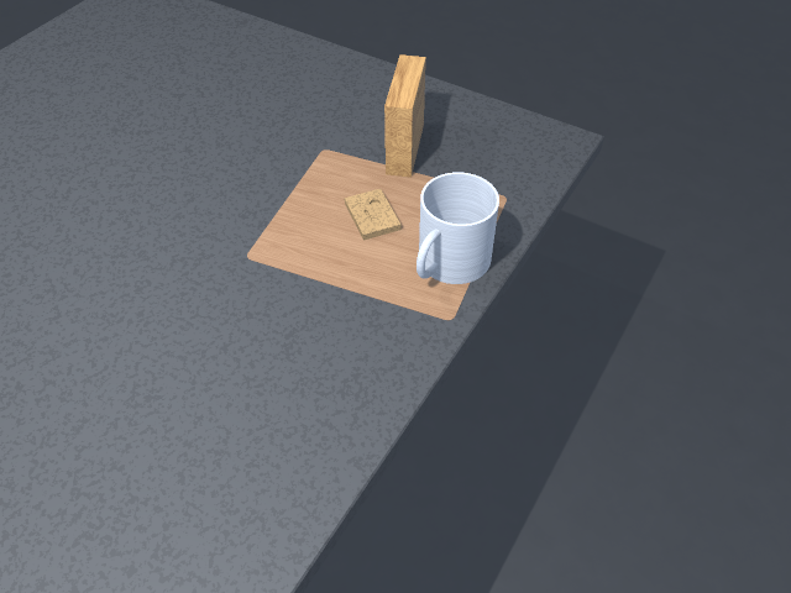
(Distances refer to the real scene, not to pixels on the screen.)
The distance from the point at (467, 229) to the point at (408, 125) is 203 millimetres.
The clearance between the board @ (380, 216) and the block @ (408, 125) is 39 millimetres.
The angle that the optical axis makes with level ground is 50°.
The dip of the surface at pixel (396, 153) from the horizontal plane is 90°.
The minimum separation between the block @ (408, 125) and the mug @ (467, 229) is 112 millimetres.
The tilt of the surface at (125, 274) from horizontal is 0°.
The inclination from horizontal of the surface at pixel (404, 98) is 0°.
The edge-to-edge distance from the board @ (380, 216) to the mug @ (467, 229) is 37 millimetres.
